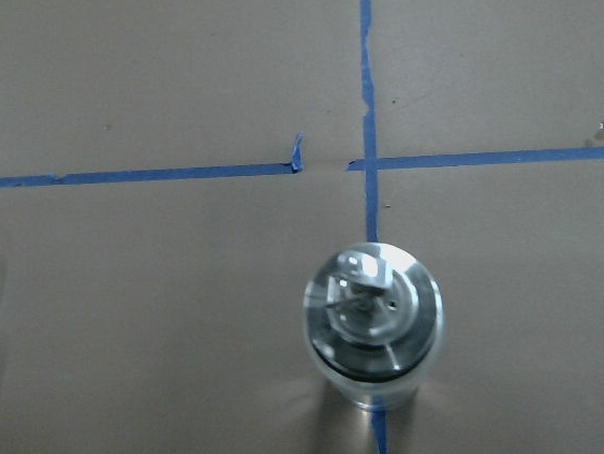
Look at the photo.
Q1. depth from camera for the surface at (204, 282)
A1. ~37 cm

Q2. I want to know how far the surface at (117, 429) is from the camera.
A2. ~34 cm

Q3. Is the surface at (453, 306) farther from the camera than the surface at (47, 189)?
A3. No

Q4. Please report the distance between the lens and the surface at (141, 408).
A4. ~35 cm

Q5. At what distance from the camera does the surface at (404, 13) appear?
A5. ~44 cm

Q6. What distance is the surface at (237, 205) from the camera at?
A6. ~39 cm

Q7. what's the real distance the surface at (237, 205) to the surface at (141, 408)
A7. ~16 cm

